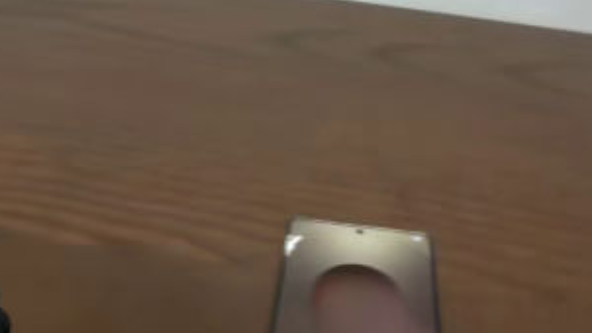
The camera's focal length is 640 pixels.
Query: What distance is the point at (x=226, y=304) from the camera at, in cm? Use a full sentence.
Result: Looking through the camera, the point at (x=226, y=304) is about 30.8 centimeters away.
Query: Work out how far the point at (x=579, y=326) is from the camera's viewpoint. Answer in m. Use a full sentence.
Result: The z-distance from the camera to the point at (x=579, y=326) is 0.319 meters.
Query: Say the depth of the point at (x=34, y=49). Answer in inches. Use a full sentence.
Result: The range from the camera to the point at (x=34, y=49) is 18.4 inches.
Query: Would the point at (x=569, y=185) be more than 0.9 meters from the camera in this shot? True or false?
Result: false
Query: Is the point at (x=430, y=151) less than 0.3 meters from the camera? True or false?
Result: false
